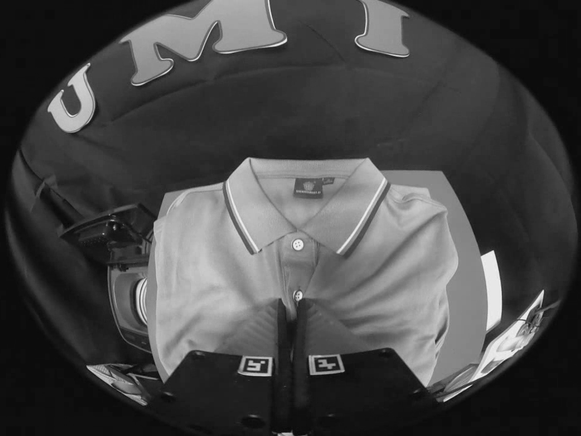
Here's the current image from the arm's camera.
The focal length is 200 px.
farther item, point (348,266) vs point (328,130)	Point (328,130)
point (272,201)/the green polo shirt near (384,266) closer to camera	The green polo shirt near (384,266)
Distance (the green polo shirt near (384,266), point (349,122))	51 centimeters
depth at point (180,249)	16 centimeters
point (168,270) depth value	15 centimeters
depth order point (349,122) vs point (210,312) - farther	Point (349,122)
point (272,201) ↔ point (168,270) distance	13 centimeters
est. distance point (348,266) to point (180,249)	15 centimeters
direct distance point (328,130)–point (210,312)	57 centimeters
